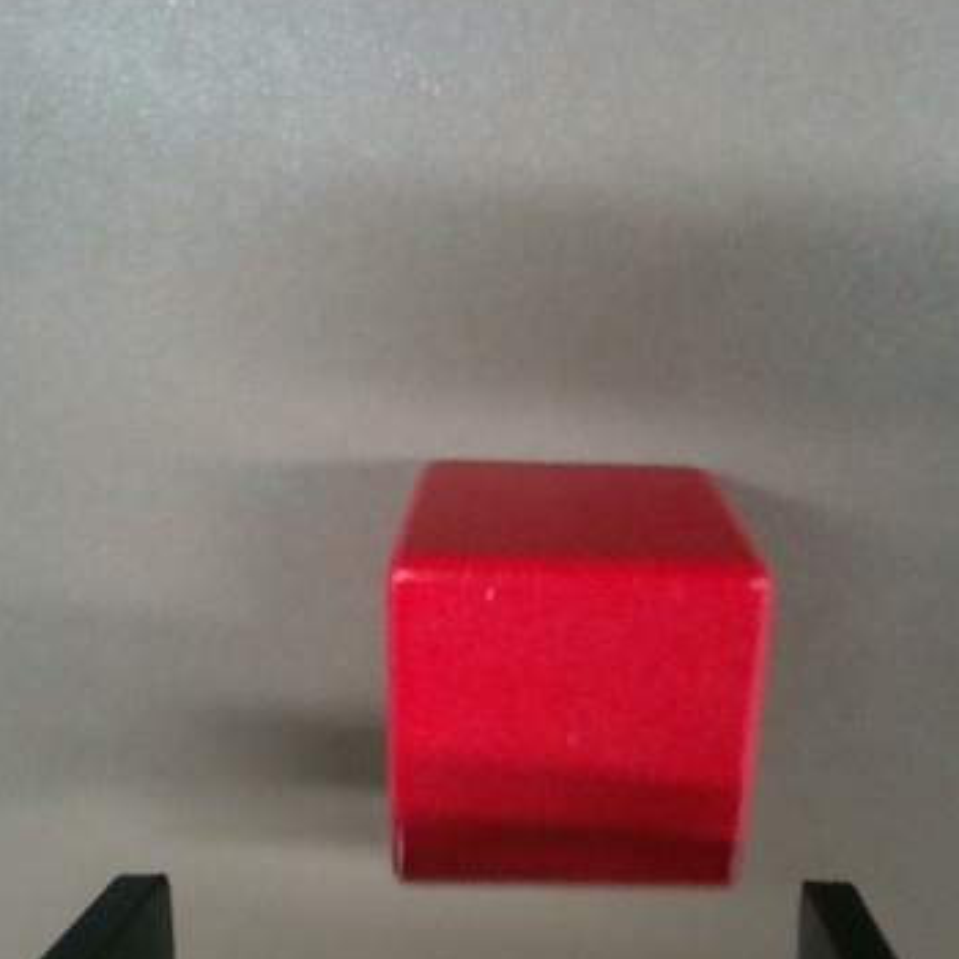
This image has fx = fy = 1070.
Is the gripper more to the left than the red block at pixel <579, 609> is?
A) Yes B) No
A

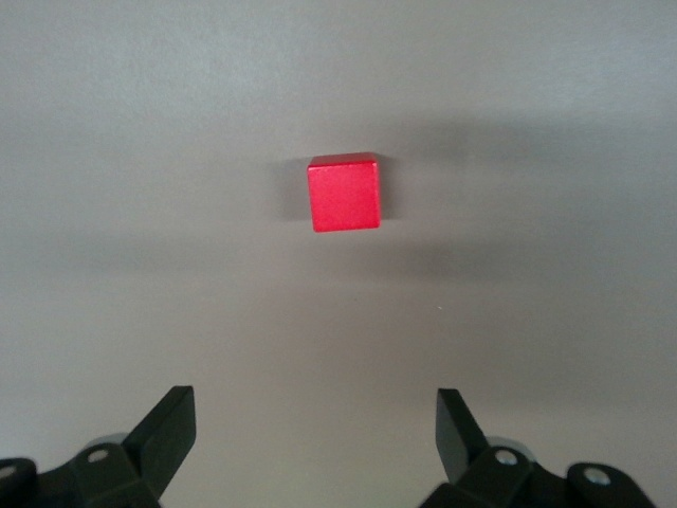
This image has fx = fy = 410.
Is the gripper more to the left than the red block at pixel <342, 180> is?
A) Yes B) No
A

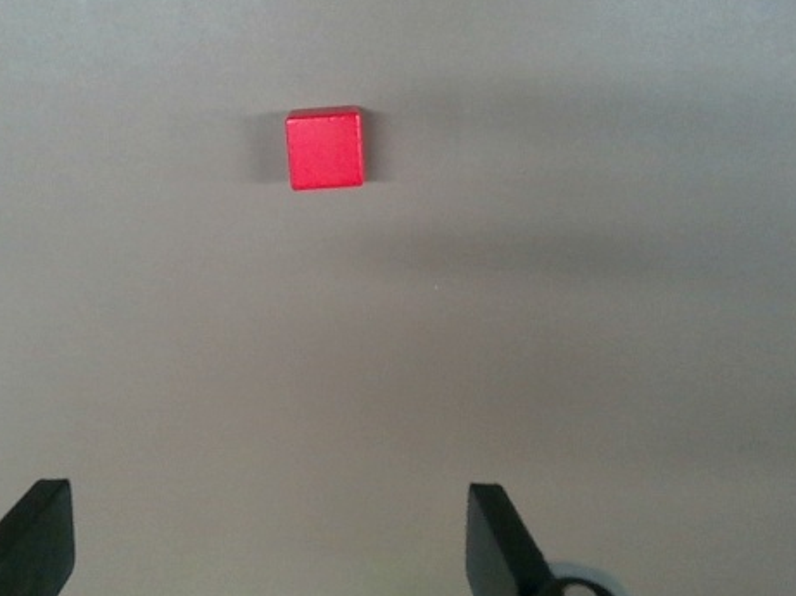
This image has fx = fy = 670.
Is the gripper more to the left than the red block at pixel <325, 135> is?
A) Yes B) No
A

